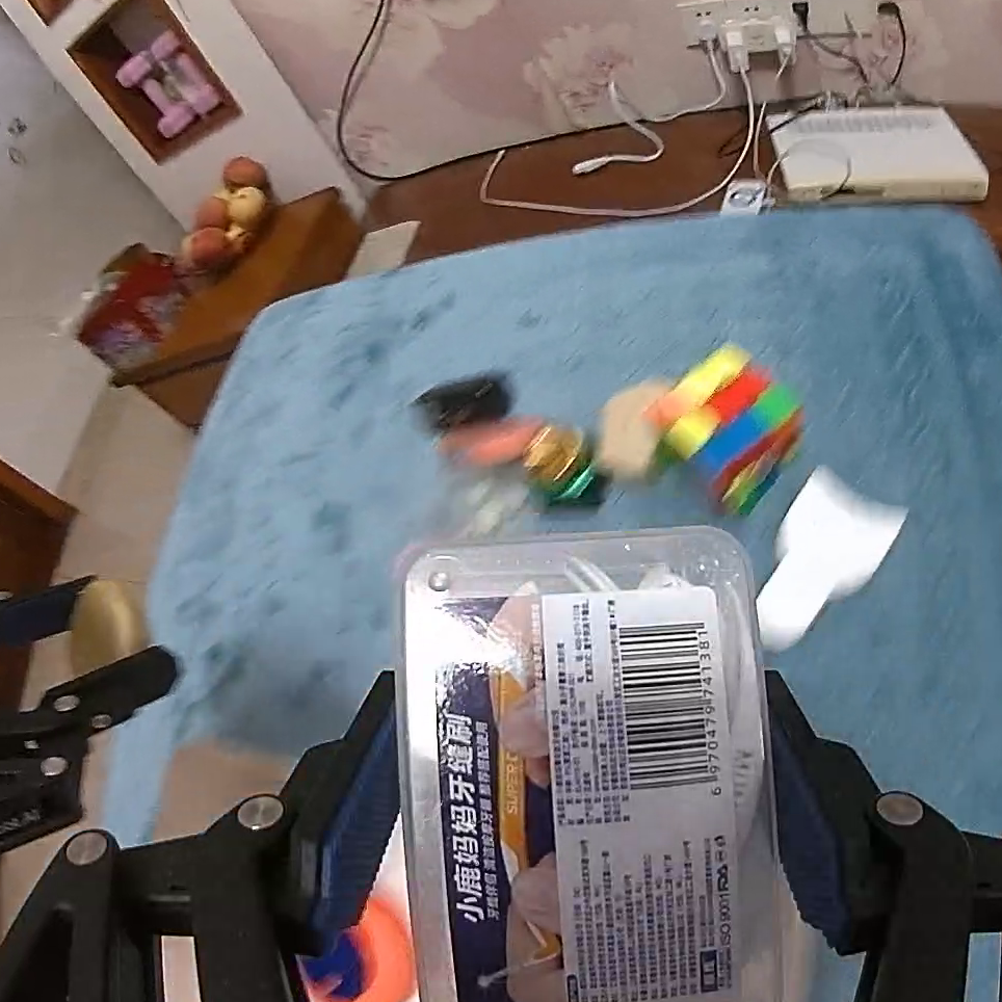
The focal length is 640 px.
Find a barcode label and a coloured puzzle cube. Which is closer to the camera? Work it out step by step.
Barcode label: at (662, 657), depth ≈ 9.6 cm
Coloured puzzle cube: at (731, 423), depth ≈ 29.4 cm
Depths: 9.6 < 29.4
Closer: barcode label
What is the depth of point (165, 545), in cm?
46.4
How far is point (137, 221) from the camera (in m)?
1.787
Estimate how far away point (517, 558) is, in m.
0.101
